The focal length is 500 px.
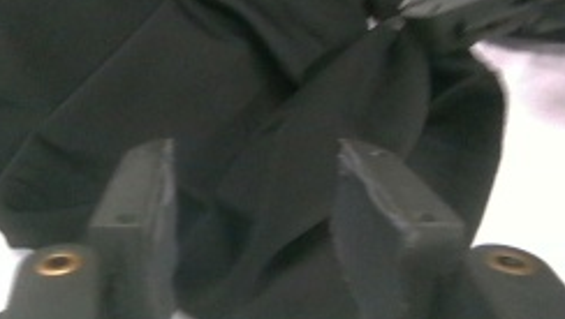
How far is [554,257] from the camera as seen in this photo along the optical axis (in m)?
0.22

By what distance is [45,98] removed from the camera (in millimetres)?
165

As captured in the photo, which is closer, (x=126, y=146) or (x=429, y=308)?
(x=429, y=308)

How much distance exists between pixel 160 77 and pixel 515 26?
0.441 feet

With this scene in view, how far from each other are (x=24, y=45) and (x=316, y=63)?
0.375 ft

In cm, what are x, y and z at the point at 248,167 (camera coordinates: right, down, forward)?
(-1.2, 0.3, 17.6)

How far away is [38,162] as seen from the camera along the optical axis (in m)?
0.15

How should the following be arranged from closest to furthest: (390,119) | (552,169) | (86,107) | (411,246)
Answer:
(411,246)
(86,107)
(390,119)
(552,169)

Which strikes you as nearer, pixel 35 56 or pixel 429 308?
pixel 429 308

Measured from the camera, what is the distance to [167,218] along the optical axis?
0.09 meters

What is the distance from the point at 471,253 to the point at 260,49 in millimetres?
143

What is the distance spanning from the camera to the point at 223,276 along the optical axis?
147 mm

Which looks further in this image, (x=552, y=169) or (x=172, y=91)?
(x=552, y=169)

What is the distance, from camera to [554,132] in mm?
262

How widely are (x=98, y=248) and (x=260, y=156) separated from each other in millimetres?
107

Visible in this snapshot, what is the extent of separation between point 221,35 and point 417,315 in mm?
146

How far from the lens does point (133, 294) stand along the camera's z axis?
0.07m

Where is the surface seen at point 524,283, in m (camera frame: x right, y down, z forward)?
(0.031, 0.016, 0.071)

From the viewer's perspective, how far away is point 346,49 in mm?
214

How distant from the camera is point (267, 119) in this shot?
0.623 feet

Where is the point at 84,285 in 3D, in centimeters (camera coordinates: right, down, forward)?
(-2.7, 1.7, 6.4)

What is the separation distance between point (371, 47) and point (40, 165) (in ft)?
0.43

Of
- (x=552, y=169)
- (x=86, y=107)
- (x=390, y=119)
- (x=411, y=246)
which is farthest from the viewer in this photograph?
(x=552, y=169)
